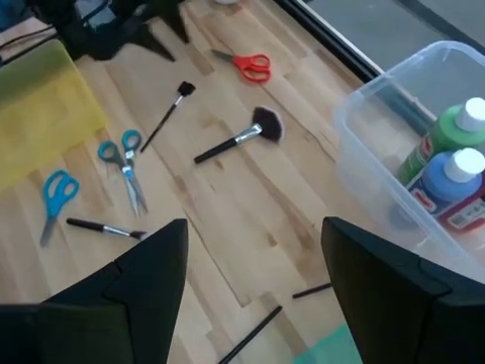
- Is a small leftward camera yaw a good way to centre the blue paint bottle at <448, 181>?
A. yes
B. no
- B
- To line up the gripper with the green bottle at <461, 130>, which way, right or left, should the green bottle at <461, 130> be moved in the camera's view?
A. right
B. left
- B
